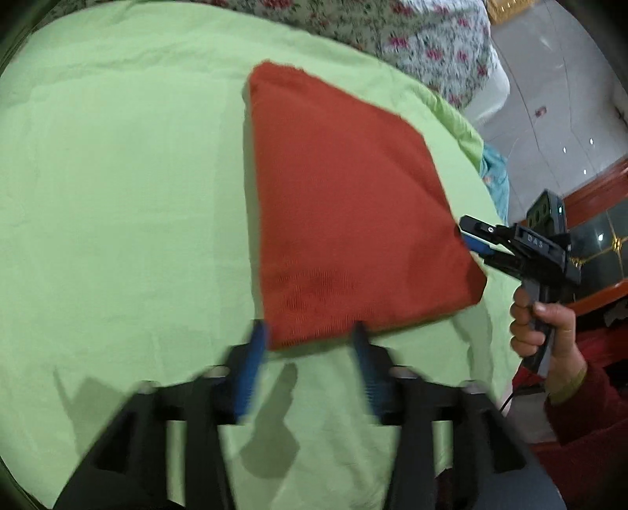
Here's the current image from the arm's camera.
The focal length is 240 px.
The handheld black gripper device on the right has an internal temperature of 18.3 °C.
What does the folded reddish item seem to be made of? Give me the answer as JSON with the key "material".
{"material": "knitted fabric"}
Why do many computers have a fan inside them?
The fan moves air over hot parts such as the processor to keep them from overheating.
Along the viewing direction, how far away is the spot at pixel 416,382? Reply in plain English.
In camera coordinates, the spot at pixel 416,382 has a depth of 0.072 metres.
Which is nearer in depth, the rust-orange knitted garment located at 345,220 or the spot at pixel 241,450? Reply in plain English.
Between the rust-orange knitted garment located at 345,220 and the spot at pixel 241,450, the one more in the foreground is the spot at pixel 241,450.
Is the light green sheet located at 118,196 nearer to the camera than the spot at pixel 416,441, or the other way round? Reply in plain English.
Of the spot at pixel 416,441 and the light green sheet located at 118,196, the lower depth value goes to the spot at pixel 416,441.
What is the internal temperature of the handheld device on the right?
Its internal temperature is 18.3 °C.
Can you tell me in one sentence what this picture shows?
A folded rust-orange piece of fabric lies on a light green sheet, with black gripper jaws in the foreground and a hand holding another black gripper device at the right.
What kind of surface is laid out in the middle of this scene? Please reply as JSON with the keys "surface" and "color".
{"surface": "cloth sheet", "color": "light green"}
